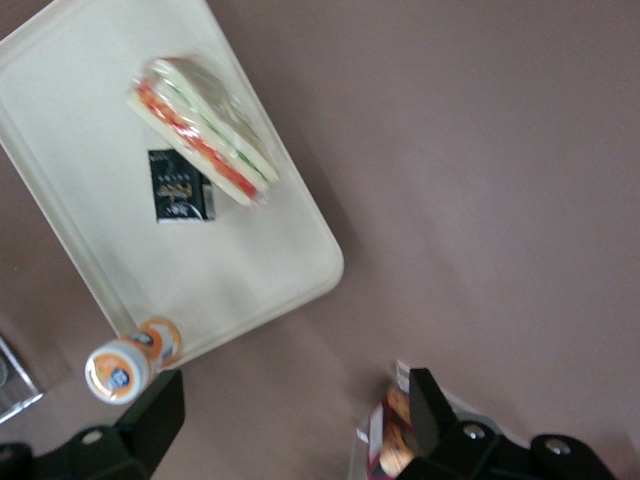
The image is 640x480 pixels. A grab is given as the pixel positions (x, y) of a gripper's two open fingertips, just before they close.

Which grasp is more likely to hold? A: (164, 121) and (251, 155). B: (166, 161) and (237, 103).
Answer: B

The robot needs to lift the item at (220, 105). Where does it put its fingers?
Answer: [[167, 160], [231, 93]]

